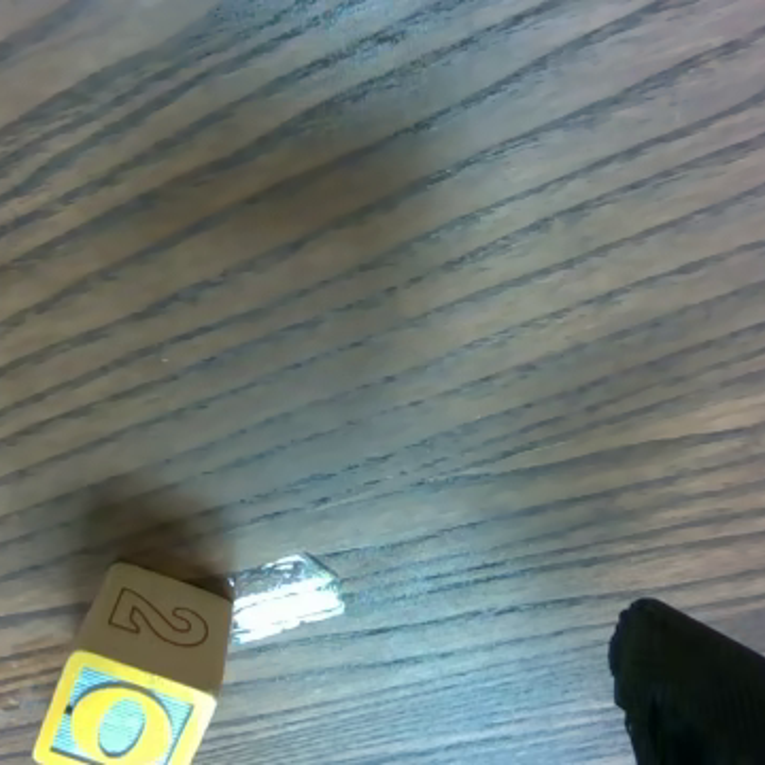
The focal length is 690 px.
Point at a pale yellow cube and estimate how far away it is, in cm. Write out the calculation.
Pixel: (132, 704)
Endpoints: (70, 657), (213, 710)
Size in the image = sqrt((213 - 70)^2 + (710 - 657)^2) = 153 px
Real size: about 2.9 cm
Distance from the camera = focal length * real size / size in the image = 690 * 2.9 / 153 = 13.1 cm
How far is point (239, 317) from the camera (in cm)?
13.7
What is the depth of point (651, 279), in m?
0.132
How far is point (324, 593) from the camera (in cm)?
15.8
